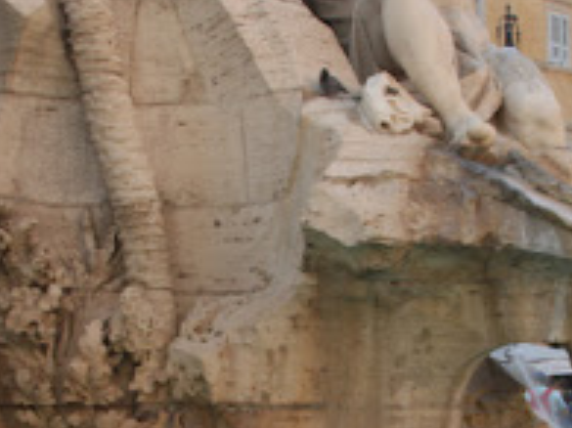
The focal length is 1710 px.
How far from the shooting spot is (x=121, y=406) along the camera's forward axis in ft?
22.9

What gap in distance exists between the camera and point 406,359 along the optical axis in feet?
22.5

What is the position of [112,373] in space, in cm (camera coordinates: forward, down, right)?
(697, 66, -71)

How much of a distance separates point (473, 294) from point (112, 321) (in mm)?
1472

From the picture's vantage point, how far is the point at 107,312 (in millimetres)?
7019

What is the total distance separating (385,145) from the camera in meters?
6.44

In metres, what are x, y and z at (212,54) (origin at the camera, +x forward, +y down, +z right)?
(7.20, -0.67, -0.31)

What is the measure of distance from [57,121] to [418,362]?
6.03 feet

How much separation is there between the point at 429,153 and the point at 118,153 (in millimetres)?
1382

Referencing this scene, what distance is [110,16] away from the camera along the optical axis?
23.4ft

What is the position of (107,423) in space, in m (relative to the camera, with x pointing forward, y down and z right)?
(6.96, 0.86, -0.73)

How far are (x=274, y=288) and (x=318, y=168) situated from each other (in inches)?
22.9

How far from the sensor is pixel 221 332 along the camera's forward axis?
22.4ft

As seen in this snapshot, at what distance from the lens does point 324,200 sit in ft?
20.8

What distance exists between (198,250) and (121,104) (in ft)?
2.27

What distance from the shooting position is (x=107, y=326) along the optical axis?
697 cm

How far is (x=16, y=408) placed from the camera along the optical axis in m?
7.09

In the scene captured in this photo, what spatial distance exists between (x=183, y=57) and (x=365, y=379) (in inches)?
62.4
